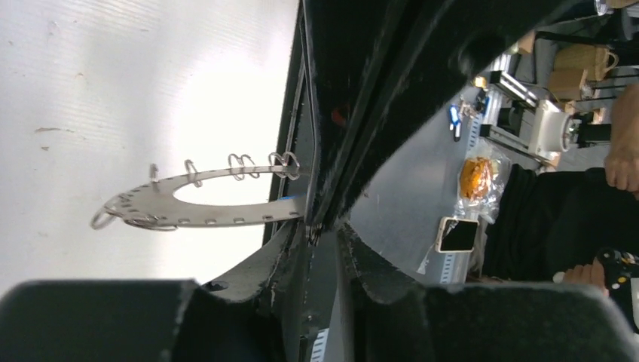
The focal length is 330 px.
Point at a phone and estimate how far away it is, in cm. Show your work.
Pixel: (458, 229)
Opposite edges: (454, 252), (458, 218)
Apparent size = √((458 − 454)² + (252 − 218)²) = 34 px
Actual size ≈ 8.2 cm
Depth = focal length × actual size ÷ apparent size = 330 × 8.2 ÷ 34 = 79.6 cm
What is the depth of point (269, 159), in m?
0.43
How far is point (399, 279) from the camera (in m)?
0.08
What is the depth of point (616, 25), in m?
2.46
